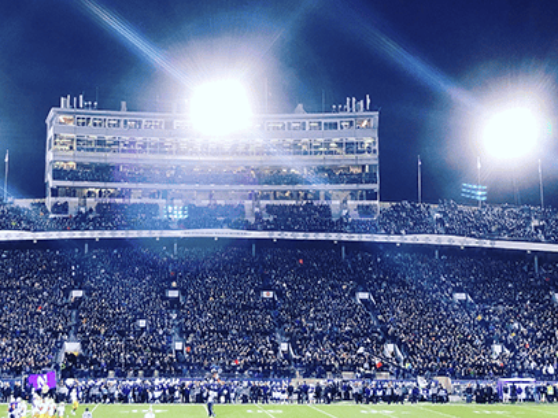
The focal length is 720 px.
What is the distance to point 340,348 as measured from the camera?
4994 cm

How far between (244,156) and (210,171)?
12.4 ft

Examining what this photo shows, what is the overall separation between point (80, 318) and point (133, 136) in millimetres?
24138

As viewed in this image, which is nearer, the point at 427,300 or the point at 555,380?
the point at 555,380

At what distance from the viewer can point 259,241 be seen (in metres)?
64.5

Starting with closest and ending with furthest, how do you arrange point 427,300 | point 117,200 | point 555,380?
1. point 555,380
2. point 427,300
3. point 117,200

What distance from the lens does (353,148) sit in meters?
73.5

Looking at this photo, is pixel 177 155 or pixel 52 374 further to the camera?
pixel 177 155

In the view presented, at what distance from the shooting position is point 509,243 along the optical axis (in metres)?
62.4

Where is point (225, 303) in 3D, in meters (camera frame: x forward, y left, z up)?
(54.69, 4.11, -7.12)

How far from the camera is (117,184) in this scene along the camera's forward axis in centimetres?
6898

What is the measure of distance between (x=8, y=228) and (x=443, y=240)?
36353 mm

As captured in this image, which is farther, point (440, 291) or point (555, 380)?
point (440, 291)

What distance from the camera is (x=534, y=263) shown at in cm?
6539

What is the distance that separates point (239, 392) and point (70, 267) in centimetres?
2284

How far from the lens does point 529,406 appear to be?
41.7 m

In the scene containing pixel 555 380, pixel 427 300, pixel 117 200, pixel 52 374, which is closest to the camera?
pixel 52 374

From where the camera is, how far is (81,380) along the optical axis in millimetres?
43370

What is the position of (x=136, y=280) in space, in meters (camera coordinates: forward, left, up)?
(57.60, 11.55, -5.77)

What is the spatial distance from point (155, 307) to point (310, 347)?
12348 mm

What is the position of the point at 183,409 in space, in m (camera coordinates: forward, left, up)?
(37.04, 4.95, -10.19)

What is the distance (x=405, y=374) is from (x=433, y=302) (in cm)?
1121

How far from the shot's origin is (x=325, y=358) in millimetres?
48251
